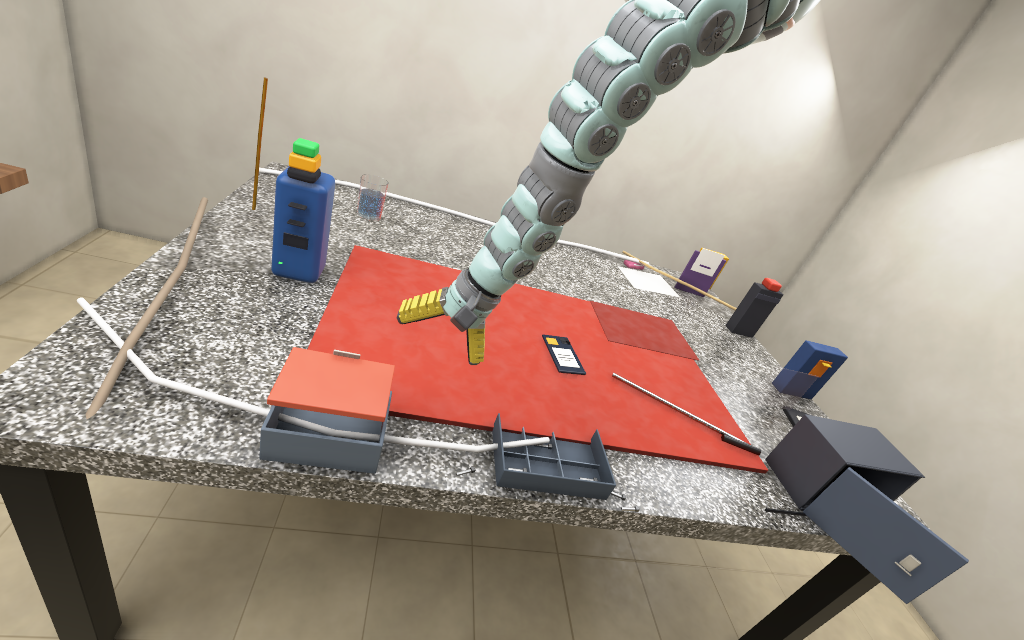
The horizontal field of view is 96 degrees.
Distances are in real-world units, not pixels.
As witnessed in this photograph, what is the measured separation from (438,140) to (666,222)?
127.7 cm

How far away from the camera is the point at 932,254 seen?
2082mm

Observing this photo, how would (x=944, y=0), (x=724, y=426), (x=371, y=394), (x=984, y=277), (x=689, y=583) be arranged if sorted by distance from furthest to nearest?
(x=944, y=0) > (x=984, y=277) > (x=689, y=583) > (x=724, y=426) > (x=371, y=394)

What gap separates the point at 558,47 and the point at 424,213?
3.198 ft

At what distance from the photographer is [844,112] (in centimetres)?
228.0

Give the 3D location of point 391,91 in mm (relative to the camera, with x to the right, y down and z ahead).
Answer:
(-534, -1012, 2042)

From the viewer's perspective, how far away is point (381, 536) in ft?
4.684

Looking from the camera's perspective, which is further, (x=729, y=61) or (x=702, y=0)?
(x=729, y=61)

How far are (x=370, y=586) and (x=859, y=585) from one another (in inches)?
50.74

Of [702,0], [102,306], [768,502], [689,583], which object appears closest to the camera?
[702,0]

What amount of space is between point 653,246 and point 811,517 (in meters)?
1.801

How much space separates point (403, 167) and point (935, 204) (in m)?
2.477

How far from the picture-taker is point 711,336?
1.665 meters

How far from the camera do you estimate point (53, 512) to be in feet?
2.444

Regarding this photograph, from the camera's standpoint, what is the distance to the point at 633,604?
1503 millimetres

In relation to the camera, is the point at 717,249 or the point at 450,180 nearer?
the point at 450,180

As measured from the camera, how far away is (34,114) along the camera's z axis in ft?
5.755

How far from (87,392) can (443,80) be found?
70.73 inches

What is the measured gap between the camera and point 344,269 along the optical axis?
1.236 meters

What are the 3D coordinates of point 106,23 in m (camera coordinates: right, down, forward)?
(-1.599, -1.169, 1.818)

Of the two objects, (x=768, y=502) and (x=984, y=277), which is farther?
(x=984, y=277)

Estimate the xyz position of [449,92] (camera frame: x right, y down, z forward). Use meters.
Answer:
(-0.280, -1.020, 2.066)

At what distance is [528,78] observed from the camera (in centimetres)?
206.5
